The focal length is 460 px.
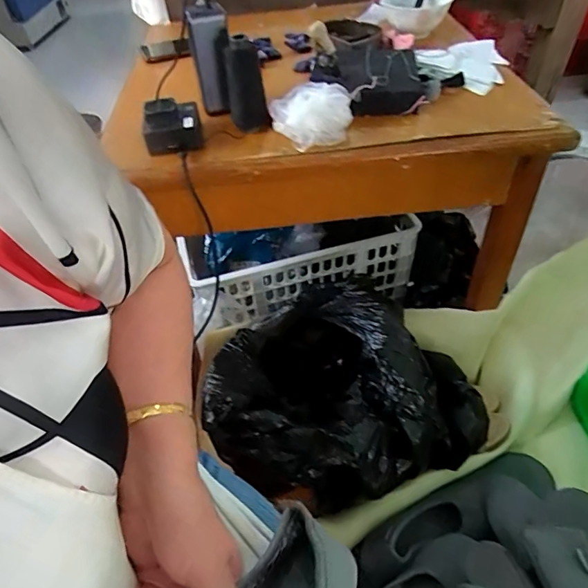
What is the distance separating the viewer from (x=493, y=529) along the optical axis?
0.682 meters

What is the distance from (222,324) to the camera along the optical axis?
93.1 cm

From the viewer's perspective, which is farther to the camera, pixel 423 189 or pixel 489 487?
pixel 489 487

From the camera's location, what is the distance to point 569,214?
1177 millimetres

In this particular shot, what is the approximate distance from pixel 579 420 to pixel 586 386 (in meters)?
0.069

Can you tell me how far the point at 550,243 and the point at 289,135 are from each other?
894 millimetres

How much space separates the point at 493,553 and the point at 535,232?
85.3 cm

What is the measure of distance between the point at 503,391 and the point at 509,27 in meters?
0.878

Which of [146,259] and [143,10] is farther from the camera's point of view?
[143,10]

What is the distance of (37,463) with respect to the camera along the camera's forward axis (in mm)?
218

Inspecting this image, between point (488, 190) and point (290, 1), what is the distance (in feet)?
2.428

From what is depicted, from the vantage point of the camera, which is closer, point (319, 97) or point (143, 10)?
point (319, 97)

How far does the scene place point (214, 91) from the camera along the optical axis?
65.2cm

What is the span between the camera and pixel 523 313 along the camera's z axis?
1.009 m

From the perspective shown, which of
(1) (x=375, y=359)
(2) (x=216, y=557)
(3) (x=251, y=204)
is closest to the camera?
(2) (x=216, y=557)

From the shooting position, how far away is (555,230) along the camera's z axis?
3.840ft

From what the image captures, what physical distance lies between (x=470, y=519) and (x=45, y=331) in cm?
69.8

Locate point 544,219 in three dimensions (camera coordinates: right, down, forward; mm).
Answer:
(641, -190, 1178)

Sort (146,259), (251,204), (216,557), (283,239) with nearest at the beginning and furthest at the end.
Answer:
(216,557) → (146,259) → (251,204) → (283,239)

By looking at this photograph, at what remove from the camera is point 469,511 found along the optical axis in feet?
2.323

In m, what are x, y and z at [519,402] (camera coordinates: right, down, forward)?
(0.461, 0.222, 0.944)

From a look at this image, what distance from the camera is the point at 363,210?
0.647 m

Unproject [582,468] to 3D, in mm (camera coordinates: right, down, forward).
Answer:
(532, 323, 851)
